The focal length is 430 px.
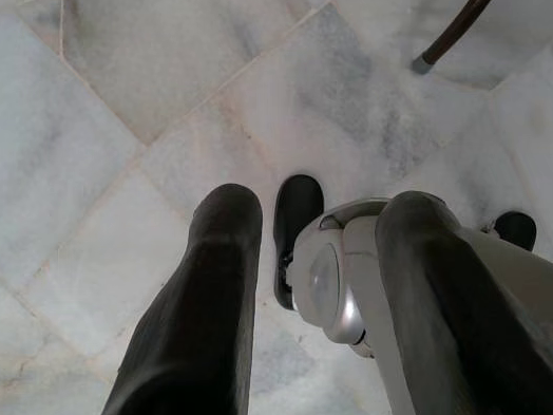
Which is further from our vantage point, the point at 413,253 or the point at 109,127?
the point at 109,127

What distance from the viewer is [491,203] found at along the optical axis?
0.638 metres

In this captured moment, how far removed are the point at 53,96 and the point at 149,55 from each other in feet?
0.482

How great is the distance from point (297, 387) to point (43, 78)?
1.913 ft

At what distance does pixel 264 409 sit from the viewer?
0.662m

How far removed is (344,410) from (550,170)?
48.9cm

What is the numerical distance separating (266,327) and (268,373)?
0.072 metres

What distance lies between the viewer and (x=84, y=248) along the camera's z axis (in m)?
0.629

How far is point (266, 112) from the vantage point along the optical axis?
61.2cm

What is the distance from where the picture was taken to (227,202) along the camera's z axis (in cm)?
9.5

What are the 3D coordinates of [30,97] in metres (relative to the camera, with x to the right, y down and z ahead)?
(-0.346, -0.154, 0.600)

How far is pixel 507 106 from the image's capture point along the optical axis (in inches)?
24.38

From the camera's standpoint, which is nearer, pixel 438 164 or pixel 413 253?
pixel 413 253

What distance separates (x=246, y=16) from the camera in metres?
0.594

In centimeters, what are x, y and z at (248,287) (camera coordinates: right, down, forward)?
(-0.5, 1.4, 7.6)

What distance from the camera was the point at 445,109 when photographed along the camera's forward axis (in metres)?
0.616

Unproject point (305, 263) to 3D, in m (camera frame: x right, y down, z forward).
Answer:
(0.028, 0.053, 0.403)

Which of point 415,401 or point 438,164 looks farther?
point 438,164

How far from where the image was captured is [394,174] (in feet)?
2.059

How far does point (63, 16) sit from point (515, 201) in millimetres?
710

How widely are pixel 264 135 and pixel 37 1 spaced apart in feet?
1.180
